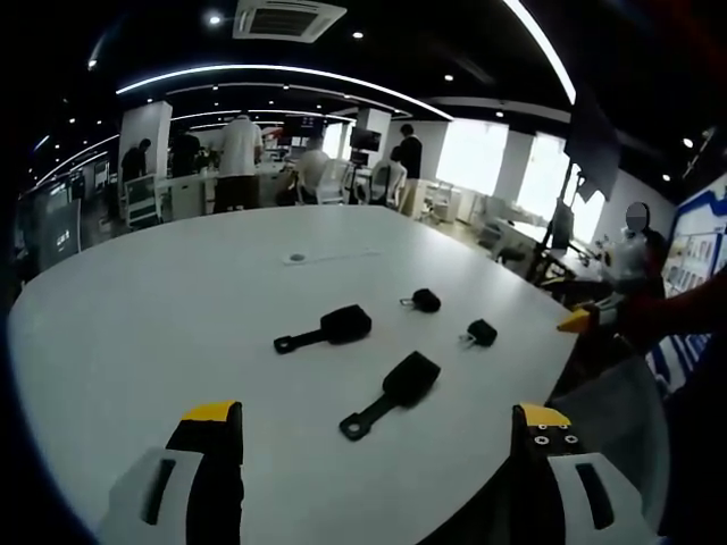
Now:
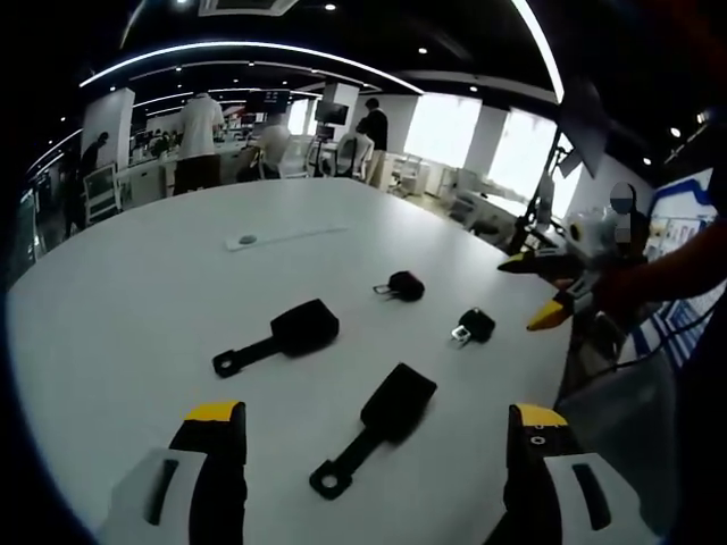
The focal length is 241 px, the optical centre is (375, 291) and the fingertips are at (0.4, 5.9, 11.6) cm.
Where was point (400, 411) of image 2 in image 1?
[412, 384]
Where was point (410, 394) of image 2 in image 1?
[421, 373]
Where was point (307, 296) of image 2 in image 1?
[348, 302]
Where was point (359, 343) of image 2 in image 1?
[386, 338]
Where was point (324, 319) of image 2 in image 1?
[360, 319]
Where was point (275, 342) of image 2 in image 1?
[322, 333]
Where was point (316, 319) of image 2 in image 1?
[354, 318]
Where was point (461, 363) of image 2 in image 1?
[467, 360]
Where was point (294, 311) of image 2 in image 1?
[338, 312]
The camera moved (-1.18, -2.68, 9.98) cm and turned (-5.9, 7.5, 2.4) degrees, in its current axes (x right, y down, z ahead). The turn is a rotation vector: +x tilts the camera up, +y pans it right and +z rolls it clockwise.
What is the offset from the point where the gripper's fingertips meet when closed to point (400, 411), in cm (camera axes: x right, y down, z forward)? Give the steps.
Match in image 1: (412, 384)
Lens distortion: too large to triangulate
Estimated depth ≈ 19.8 cm
Right of the camera ≈ 2.3 cm
Down from the camera ≈ 10.8 cm
Offset = (right, down, depth) - fingertips = (2.3, 10.8, 19.8) - (0.4, 5.9, 11.6) = (1.9, 4.9, 8.2) cm
Would the fingertips close on that exact spot? no
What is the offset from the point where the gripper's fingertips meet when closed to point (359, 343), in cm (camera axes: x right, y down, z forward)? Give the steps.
Match in image 1: (386, 338)
Lens distortion: small
With the camera's turn undone = (386, 338) rotated by (5.9, -7.5, -2.4) degrees = (356, 313)
Parallax in y = 313 - 343 = -30 px
Pixels from centre = 313 - 291 = 22 px
Depth = (focal length × move down - pixels from centre × move ahead) / parallax = (241 × (-2.68) - 22 × 9.98) / (-30) = (-645.88 - 219.56) / (-30) = -865.44 / (-30) = 28.8 cm
Right of the camera = (x - centre x) × depth / focal length = (359 - 375) × 28.8 / 241 = -1.9 cm
Down from the camera = (y - centre y) × depth / focal length = (343 - 291) × 28.8 / 241 = 6.2 cm
Offset = (right, down, depth) - fingertips = (-1.9, 6.2, 28.8) - (0.4, 5.9, 11.6) = (-2.3, 0.3, 17.2) cm
Would the fingertips close on that exact spot? no
